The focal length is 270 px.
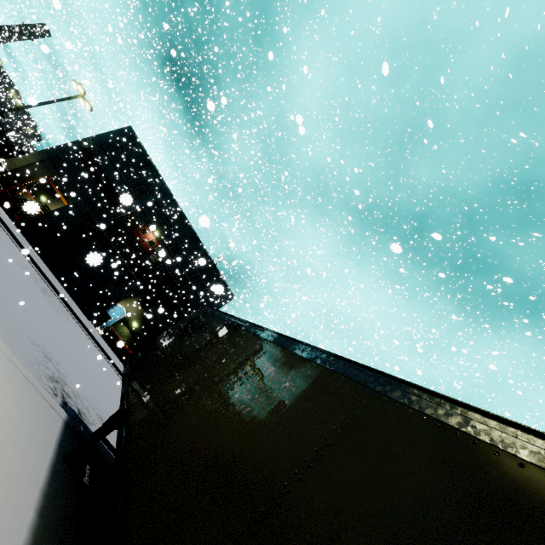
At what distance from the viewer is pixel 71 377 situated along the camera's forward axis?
31.2 ft

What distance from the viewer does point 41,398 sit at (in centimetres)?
568

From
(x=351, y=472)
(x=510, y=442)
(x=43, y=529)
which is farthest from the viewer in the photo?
(x=43, y=529)

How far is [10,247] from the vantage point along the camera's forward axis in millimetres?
15297

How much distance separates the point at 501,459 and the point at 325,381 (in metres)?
1.59

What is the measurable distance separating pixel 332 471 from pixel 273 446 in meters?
0.67

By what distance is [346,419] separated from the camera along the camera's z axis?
2449 millimetres

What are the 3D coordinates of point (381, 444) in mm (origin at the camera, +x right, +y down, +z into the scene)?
(840, 1317, 2092)

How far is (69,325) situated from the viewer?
51.0 ft

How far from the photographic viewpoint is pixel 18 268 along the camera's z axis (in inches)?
530

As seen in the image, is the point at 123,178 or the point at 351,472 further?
the point at 123,178

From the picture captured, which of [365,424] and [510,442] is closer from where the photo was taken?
[510,442]

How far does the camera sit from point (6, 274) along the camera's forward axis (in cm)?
1080

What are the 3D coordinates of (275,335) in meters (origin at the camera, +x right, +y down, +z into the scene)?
(0.05, 1.10, 4.71)

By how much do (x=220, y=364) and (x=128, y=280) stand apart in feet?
77.0

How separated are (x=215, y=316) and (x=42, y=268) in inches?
691

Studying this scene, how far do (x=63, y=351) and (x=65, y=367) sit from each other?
1.54m

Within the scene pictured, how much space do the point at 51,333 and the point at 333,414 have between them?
1279 cm

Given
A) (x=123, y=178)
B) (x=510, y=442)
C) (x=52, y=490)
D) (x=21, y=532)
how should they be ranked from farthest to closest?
1. (x=123, y=178)
2. (x=52, y=490)
3. (x=21, y=532)
4. (x=510, y=442)

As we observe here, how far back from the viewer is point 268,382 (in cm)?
353

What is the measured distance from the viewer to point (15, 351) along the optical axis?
6.90 m

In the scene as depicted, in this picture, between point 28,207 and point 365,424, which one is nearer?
point 365,424

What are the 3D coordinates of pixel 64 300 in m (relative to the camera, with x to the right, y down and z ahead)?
(-14.17, 1.88, 18.55)
